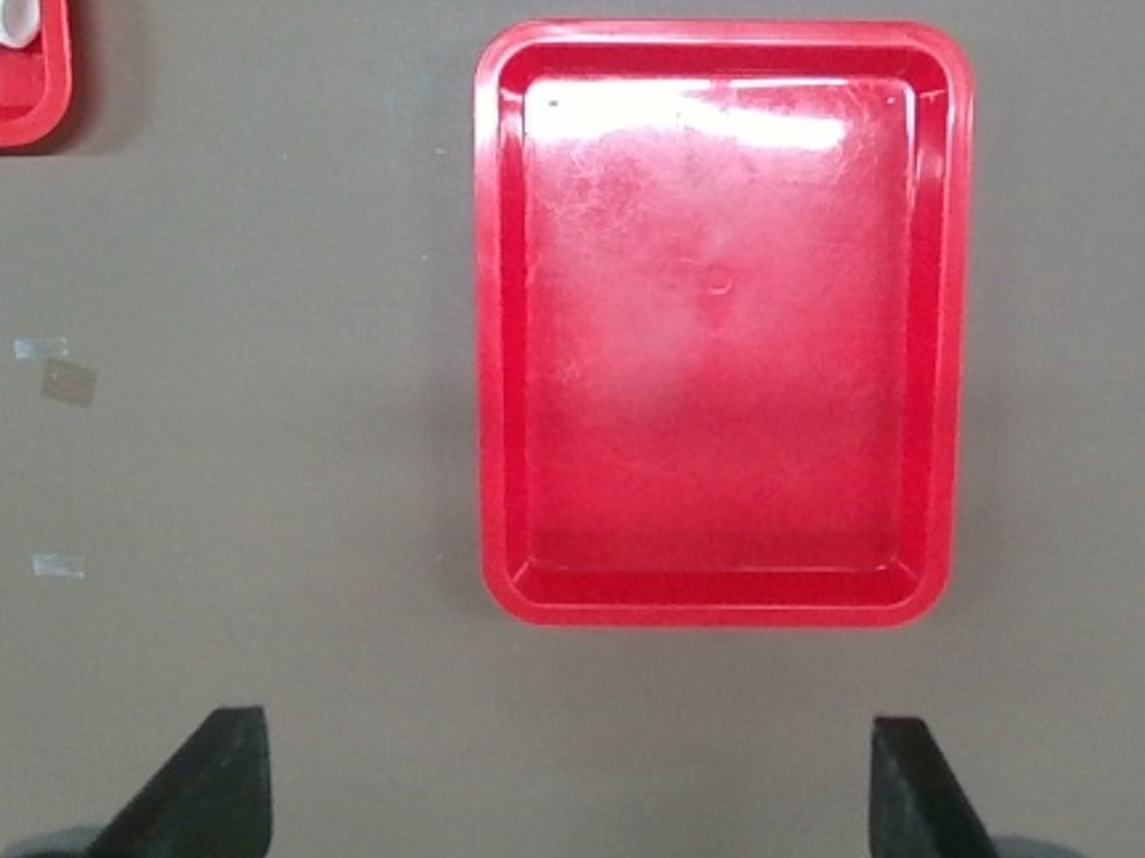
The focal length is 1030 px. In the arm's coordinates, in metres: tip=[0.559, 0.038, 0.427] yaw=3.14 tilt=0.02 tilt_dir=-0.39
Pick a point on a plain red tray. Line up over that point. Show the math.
Plain red tray: at (722, 202)
Going straight down, the gripper lands at: (632, 386)
Error right in the picture ≈ 0.052 m
Error up in the picture ≈ 0.103 m
Picture right, in the arm's axes = (cos(yaw), sin(yaw)) = (cos(3.14), sin(3.14)) = (-1.000, 0.002)
Picture up, in the arm's axes = (-sin(yaw), cos(yaw)) = (-0.002, -1.000)
Move = error right · picture right + error up · picture up = 0.052 · (-1.000, 0.002) + 0.103 · (-0.002, -1.000) = (-0.052, -0.103) m
New position = tip + move = (0.559, 0.038) + (-0.052, -0.103) = (0.507, -0.065) m
Length of the move = √((-0.052)² + (-0.103)²) = 0.115 m
Lined up before moving (within 0.02 m)? 0.115 ≥ 0.02, so no
